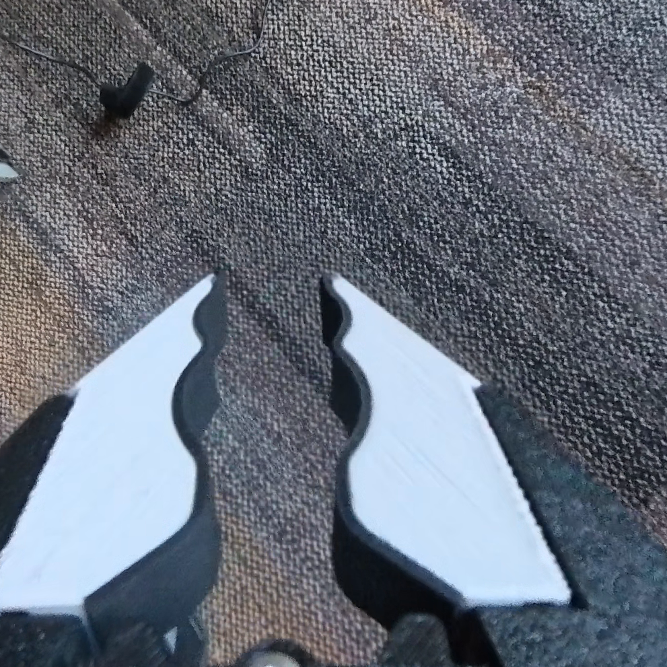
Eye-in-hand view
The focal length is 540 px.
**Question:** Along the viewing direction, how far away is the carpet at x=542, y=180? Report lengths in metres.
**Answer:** 0.57 m

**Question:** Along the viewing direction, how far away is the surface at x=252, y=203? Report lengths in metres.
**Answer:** 0.60 m

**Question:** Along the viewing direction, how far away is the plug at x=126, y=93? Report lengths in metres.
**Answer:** 0.58 m

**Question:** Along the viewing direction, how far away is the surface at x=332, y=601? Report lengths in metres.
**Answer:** 0.52 m

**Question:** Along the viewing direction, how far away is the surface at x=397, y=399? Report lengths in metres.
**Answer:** 0.10 m

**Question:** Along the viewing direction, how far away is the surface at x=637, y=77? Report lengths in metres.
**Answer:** 0.58 m

